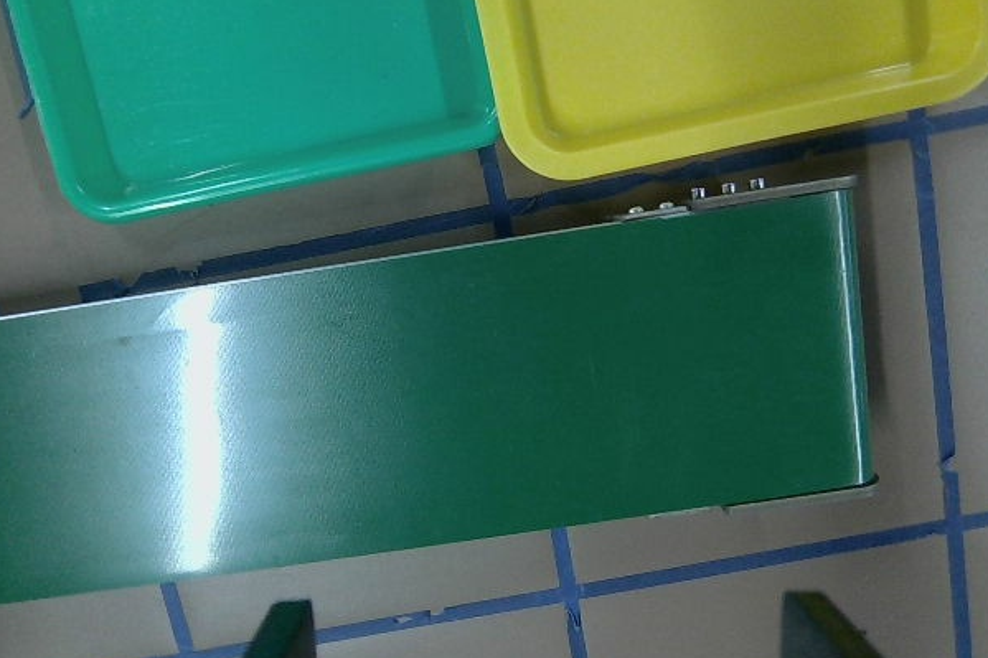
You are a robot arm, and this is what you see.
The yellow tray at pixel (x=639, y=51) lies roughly 14 in from the fingertips.
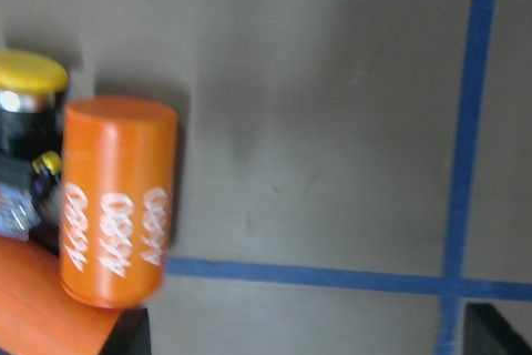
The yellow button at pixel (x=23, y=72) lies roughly 6 in from the fingertips.
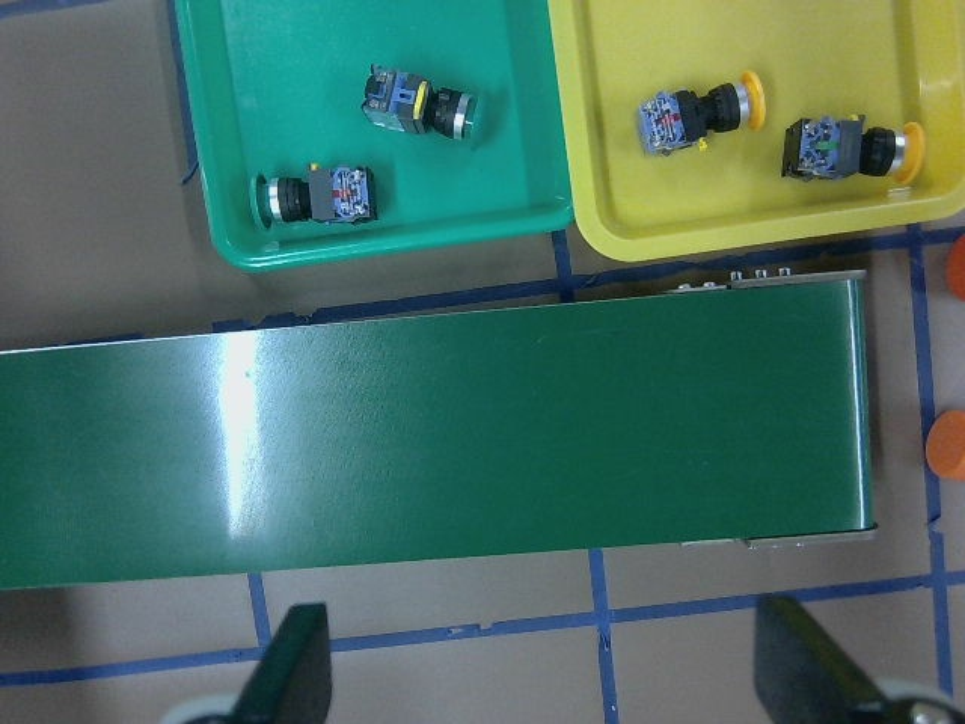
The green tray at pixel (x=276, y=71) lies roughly 17 in from the fingertips.
